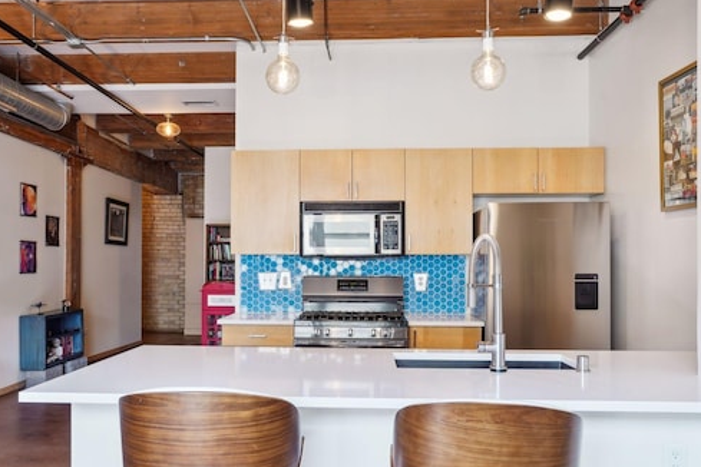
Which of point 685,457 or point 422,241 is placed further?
point 422,241

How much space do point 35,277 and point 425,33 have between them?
467cm

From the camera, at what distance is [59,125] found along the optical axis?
5773mm

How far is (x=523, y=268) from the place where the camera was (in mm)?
3896

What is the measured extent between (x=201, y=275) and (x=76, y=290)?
3928mm

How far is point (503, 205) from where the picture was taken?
393 cm

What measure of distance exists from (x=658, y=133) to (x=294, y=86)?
215cm

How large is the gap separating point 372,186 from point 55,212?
13.5 feet

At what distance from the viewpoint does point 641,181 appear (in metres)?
3.72

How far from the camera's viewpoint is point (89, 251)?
738 cm

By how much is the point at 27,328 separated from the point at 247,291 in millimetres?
2729

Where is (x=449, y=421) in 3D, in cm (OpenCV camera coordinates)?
(25, 47, 146)

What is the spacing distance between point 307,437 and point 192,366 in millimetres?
563

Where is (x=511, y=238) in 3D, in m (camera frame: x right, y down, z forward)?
(1.06, 0.04, 3.92)

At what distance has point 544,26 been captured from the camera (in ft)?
14.6

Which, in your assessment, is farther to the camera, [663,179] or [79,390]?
[663,179]

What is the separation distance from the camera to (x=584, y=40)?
4645 mm

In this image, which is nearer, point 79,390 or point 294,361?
point 79,390

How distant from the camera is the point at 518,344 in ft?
12.8

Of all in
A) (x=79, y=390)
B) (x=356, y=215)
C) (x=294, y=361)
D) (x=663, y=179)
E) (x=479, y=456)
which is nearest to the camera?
(x=479, y=456)

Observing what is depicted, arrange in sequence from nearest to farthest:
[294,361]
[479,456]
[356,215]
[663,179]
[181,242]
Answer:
[479,456] → [294,361] → [663,179] → [356,215] → [181,242]

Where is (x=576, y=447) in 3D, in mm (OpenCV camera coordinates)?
(577, 547, 1494)

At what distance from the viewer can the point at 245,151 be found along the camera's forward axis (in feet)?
14.5
